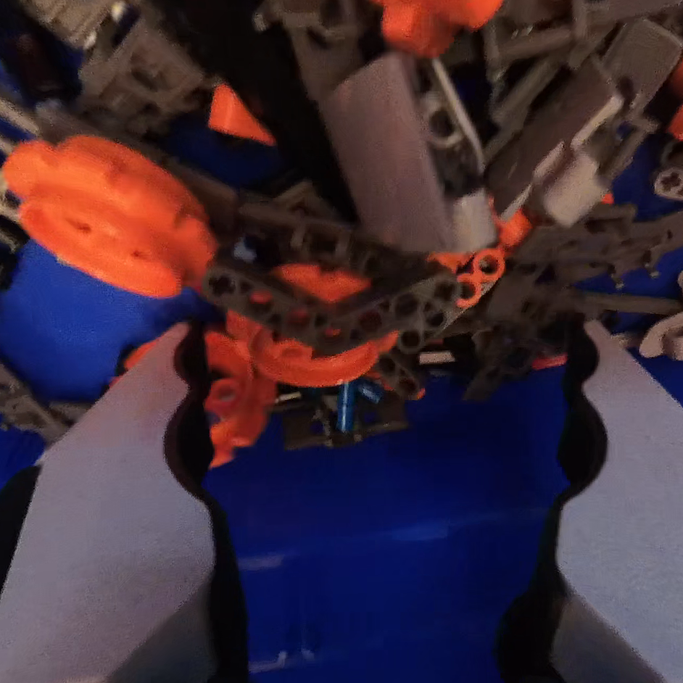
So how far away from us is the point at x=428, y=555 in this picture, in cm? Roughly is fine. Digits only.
15
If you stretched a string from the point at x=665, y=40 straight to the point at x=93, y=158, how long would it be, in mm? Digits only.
97
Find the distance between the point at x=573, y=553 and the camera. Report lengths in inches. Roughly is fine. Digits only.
3
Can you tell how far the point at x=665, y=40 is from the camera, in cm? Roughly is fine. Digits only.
10
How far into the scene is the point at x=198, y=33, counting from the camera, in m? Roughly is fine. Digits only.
0.09
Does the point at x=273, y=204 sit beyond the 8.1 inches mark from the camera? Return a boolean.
False
